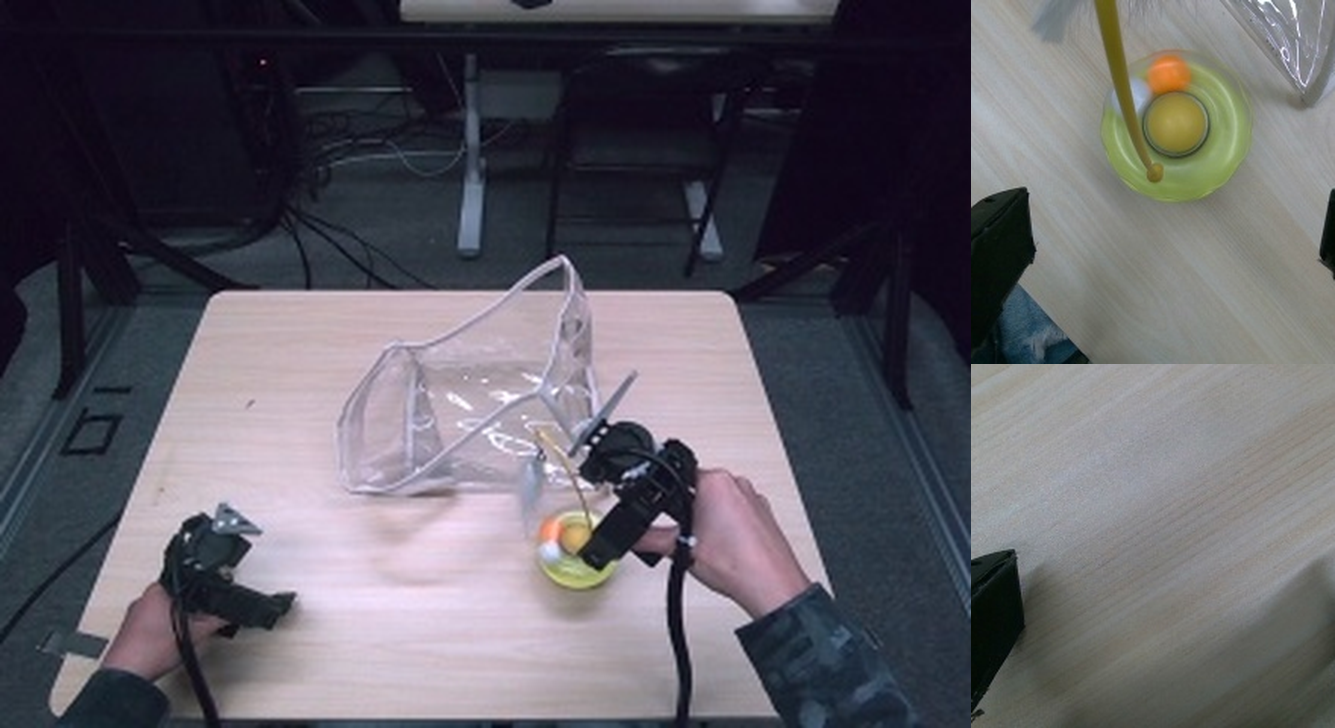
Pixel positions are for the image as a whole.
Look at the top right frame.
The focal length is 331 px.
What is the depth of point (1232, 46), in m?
0.234
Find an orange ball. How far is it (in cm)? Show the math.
Position in the image: (1168, 73)
Edges: (1148, 77), (1188, 69)
Apparent size = √((1188 − 1148)² + (77 − 69)²) = 41 px
True size ≈ 2.3 cm
Depth = focal length × true size ÷ apparent size = 331 × 2.3 ÷ 41 = 18.6 cm
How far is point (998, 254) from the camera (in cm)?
7.6
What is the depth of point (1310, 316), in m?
0.252
